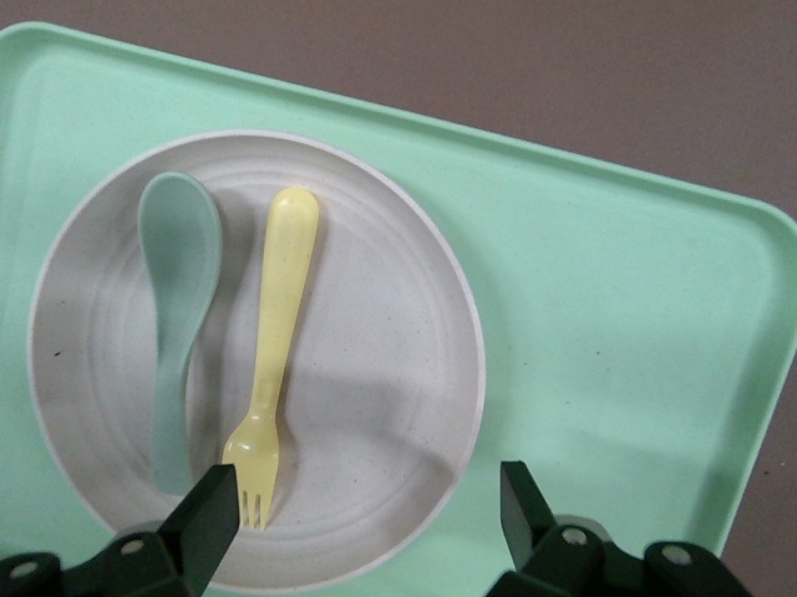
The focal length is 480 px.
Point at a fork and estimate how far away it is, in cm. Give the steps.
Pixel: (278, 337)
Opposite edges: (240, 525), (295, 186)
Size in pixels = √((295 − 240)² + (525 − 186)²) = 343 px
True size ≈ 15.7 cm
Depth = focal length × true size / size in pixels = 480 × 15.7 / 343 = 22.0 cm
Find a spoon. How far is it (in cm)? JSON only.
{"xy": [181, 311], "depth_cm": 20.3}
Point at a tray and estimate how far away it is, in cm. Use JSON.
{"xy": [597, 311], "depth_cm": 20.7}
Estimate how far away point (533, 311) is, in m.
0.21
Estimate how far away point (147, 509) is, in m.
0.22
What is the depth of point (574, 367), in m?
0.21
